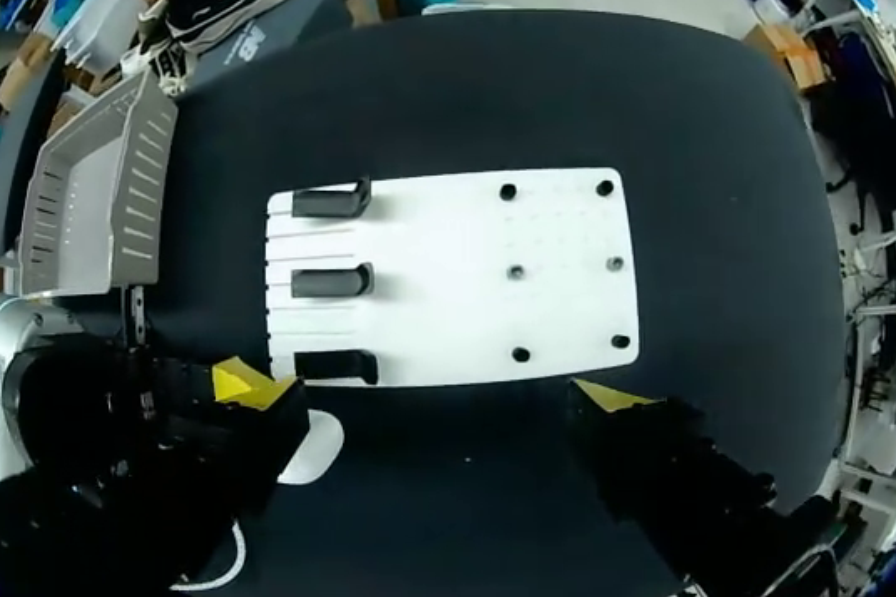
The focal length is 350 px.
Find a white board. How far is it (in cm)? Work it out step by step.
Location: (463, 226)
Edges: (442, 174), (456, 383)
Apparent size = √((456 - 442)² + (383 - 174)²) = 209 px
True size ≈ 15.9 cm
Depth = focal length · true size / apparent size = 350 · 15.9 / 209 = 26.6 cm
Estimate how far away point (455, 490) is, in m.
0.243
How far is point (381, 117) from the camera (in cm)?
29.1
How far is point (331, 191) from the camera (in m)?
0.256
